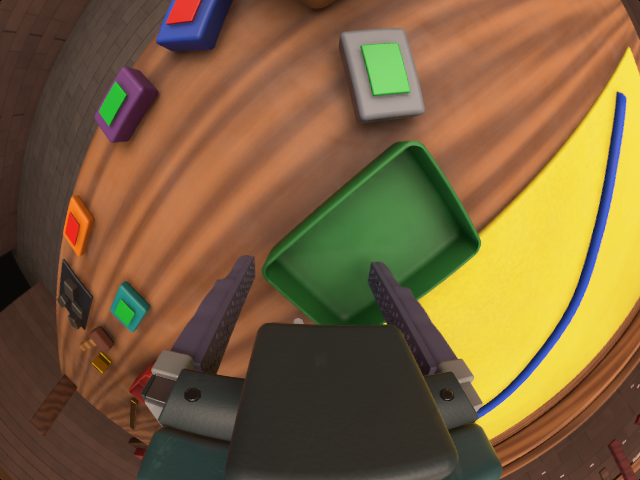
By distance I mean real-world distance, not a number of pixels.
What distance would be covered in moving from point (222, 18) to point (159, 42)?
5.3 cm

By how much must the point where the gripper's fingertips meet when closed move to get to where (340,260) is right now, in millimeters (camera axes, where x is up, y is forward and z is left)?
(4, 28, -22)

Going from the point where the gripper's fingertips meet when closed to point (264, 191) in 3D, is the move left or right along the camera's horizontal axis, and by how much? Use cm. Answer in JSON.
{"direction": "left", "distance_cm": 3.8}

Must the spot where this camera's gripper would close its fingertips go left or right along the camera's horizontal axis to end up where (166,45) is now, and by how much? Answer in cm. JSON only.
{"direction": "left", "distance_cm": 11.5}

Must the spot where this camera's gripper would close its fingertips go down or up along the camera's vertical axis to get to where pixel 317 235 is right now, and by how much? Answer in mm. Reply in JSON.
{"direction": "up", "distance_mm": 24}

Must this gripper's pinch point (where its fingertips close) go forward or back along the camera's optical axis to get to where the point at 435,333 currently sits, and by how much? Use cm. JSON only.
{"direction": "back", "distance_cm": 7.6}

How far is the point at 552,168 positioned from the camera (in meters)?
0.15

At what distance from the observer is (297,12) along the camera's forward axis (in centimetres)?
12.6

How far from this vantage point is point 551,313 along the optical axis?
0.715 feet

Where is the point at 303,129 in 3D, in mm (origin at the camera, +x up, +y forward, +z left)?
(81, 163, 12)

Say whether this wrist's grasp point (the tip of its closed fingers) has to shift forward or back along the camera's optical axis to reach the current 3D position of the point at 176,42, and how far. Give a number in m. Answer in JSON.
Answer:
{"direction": "back", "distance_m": 0.054}

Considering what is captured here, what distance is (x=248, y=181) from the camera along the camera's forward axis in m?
0.18

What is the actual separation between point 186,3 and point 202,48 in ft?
0.14

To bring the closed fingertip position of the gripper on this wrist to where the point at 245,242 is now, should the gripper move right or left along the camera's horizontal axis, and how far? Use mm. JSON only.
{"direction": "left", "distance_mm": 58}

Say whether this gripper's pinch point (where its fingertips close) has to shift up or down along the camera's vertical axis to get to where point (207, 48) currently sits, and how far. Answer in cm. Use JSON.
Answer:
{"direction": "up", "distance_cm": 16.9}

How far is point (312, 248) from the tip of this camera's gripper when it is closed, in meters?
0.03

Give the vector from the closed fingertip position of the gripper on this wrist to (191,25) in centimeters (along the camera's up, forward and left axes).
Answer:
(17.5, -6.2, 8.7)

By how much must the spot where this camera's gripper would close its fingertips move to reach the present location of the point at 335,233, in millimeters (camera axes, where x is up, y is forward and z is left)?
(26, 19, -17)

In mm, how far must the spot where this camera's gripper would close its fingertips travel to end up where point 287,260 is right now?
36
